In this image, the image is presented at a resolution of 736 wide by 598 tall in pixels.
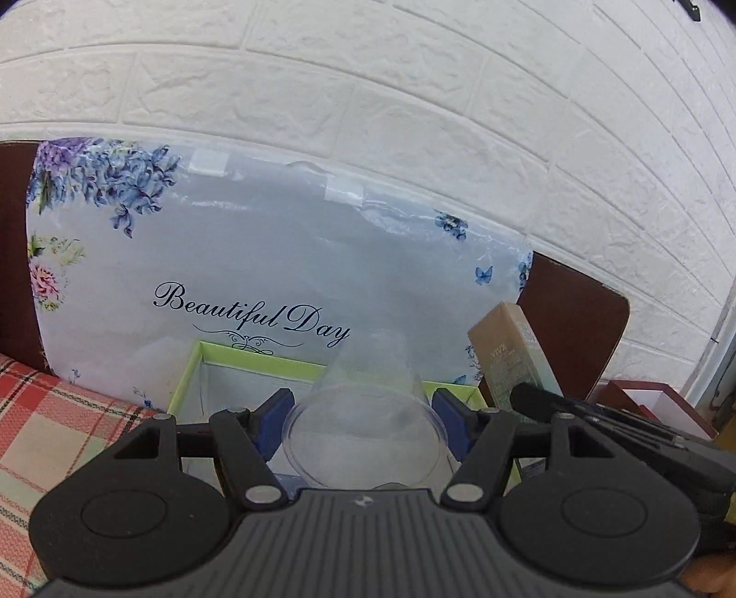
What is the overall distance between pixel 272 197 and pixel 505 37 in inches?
10.12

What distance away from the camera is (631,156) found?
28.0 cm

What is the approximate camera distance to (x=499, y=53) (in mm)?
223

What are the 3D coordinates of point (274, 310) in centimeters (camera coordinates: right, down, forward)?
(-7.2, -0.1, 27.4)

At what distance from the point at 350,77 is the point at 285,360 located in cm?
24.4

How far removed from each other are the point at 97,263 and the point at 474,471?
0.308 meters

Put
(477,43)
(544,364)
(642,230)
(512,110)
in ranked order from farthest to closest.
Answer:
(642,230), (512,110), (477,43), (544,364)

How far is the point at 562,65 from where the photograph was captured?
0.229 metres

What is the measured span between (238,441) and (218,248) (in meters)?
0.201

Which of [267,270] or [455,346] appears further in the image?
[455,346]

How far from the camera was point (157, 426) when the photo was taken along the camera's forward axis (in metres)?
0.082

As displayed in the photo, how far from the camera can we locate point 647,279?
0.363m

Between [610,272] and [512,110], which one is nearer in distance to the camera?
[512,110]

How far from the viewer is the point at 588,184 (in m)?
0.291

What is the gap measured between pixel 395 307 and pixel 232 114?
21.1 cm

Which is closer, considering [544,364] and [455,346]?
[544,364]

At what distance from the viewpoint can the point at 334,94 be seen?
0.752ft

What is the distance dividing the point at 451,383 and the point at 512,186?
0.205m

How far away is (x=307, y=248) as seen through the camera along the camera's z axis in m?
0.257

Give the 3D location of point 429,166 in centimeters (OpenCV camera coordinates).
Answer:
(5.6, -12.2, 26.6)

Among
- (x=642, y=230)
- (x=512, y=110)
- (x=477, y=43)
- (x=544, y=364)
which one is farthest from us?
(x=642, y=230)

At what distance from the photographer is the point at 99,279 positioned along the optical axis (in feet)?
0.764

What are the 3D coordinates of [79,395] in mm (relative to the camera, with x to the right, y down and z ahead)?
(-300, 89, 261)
